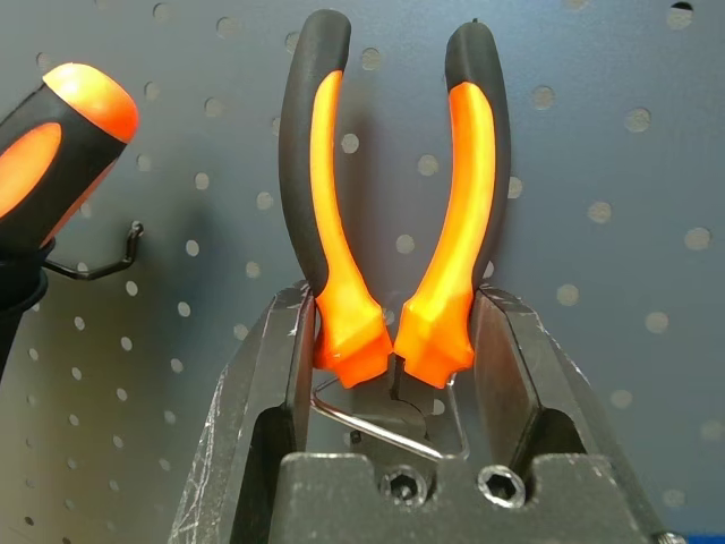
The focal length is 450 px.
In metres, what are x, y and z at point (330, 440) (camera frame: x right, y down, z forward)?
(-0.011, 0.069, 0.178)

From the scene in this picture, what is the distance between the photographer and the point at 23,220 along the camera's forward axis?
10.7cm

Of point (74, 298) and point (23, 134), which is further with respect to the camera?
point (74, 298)

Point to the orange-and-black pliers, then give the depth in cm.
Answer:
[462, 227], 13.0 cm

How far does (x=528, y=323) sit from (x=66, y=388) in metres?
0.210

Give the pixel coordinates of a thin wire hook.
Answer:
(386, 433)

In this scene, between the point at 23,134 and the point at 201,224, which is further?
the point at 201,224

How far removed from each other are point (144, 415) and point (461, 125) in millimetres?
178

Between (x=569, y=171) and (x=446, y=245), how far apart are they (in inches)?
1.60

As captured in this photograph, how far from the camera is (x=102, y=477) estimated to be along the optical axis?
21.5 cm

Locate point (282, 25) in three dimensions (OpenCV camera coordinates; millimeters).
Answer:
(-25, -79, 146)

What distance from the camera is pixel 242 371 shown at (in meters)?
0.097

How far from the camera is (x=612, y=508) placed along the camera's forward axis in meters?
0.063

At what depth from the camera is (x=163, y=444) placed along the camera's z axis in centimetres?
19.8

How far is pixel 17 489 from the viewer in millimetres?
237

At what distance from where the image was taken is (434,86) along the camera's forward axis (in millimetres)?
136

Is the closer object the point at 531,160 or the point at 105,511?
the point at 531,160

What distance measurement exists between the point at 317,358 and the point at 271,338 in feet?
0.083

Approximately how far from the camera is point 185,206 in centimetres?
17.0
